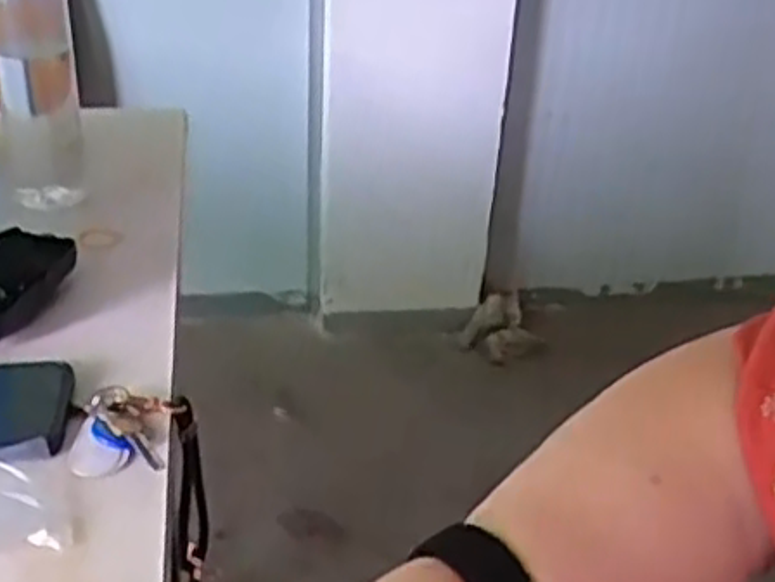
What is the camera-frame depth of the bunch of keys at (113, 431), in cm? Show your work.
Edge pixels: (67, 463), (164, 463)
True span across the line of sight ≈ 5.2 cm
Span in pixels = 164 - 67 = 97 px
Focal length ≈ 980 px
Depth = focal length × true span / span in pixels = 980 × 5.2 / 97 = 52.5 cm
